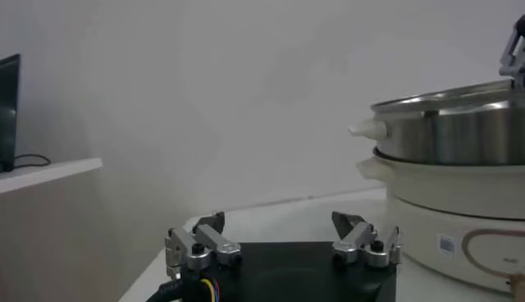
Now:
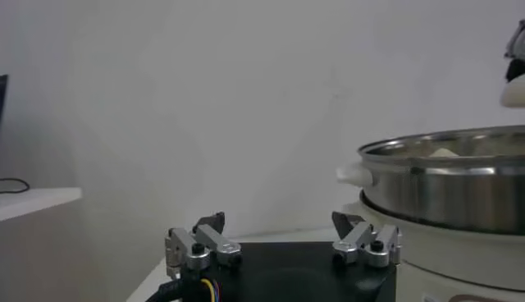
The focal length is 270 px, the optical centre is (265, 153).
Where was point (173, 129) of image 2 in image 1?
[183, 104]
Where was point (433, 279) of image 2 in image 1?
[447, 218]
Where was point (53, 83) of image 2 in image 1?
[63, 63]
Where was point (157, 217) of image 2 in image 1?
[172, 192]
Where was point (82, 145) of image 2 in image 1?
[95, 124]
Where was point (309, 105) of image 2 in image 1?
[317, 73]
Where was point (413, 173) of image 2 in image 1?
[426, 116]
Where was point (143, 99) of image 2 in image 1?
[153, 75]
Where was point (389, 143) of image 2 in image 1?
[403, 101]
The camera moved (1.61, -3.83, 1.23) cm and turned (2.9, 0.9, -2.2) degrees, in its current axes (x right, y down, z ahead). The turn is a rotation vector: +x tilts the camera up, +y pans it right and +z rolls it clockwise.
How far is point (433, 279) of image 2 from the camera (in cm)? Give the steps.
In image 1: (447, 218)
Lens distortion: small
With the camera's turn undone = (447, 218) rotated by (-2.9, -0.9, 2.2) degrees = (441, 239)
Disparity in y = 239 − 279 = -40 px
Pixels from centre = 239 − 153 = 86 px
Depth = (focal length × move down − pixels from centre × move ahead) / disparity = (270 × (-3.83) − 86 × 1.23) / (-40) = (-1034.1 − 105.78) / (-40) = -1139.88 / (-40) = 28.5 cm
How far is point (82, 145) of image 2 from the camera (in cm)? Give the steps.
In image 1: (95, 124)
Lens distortion: small
With the camera's turn undone = (95, 124) rotated by (-2.9, -0.9, 2.2) degrees = (91, 131)
Disparity in y = 131 − 145 = -14 px
Pixels from centre = 131 − 153 = -22 px
Depth = (focal length × move down − pixels from centre × move ahead) / disparity = (270 × (-3.83) − (-22) × 1.23) / (-14) = (-1034.1 − (-27.06)) / (-14) = -1007.04 / (-14) = 71.9 cm
